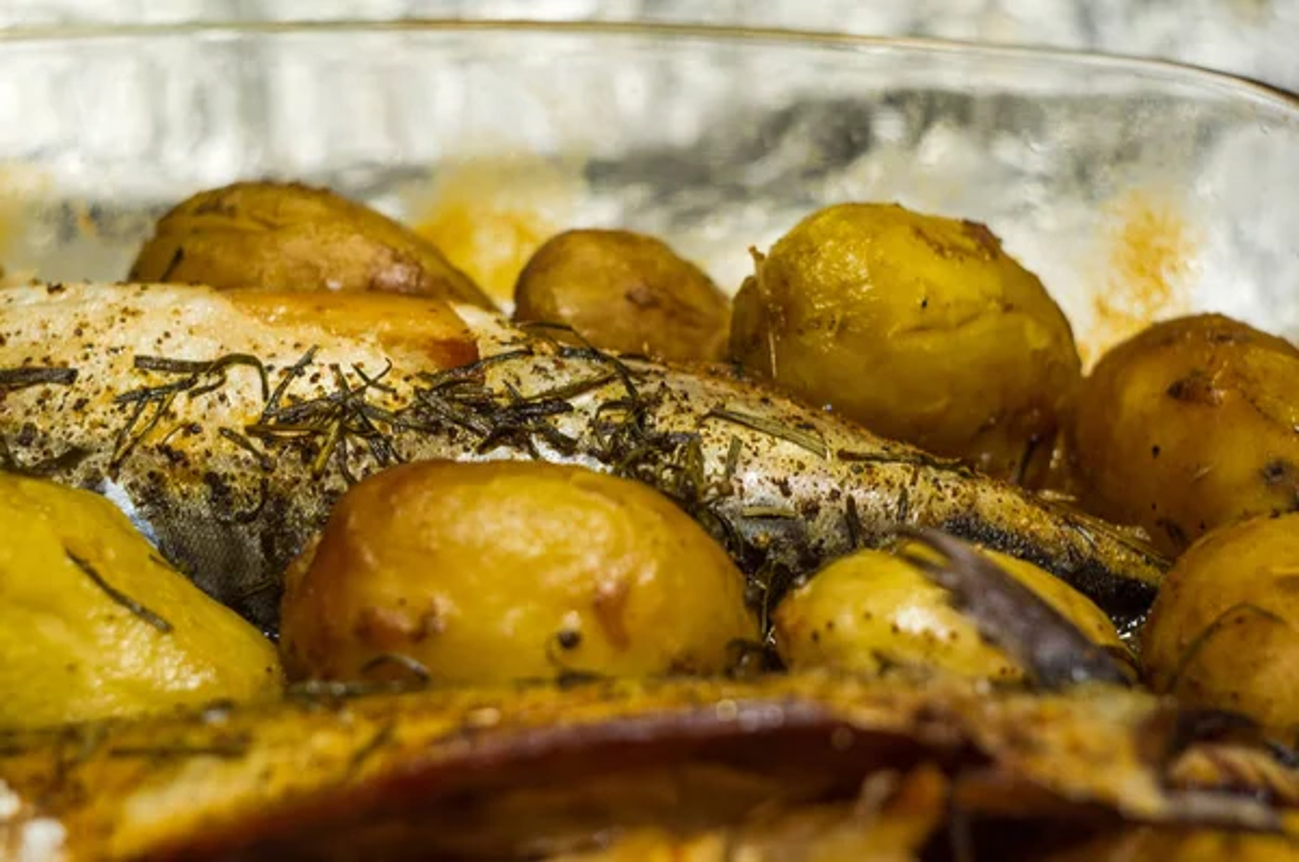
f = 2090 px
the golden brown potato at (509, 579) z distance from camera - 0.260 meters.
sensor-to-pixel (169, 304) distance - 0.323 meters.
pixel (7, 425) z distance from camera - 0.309 meters.
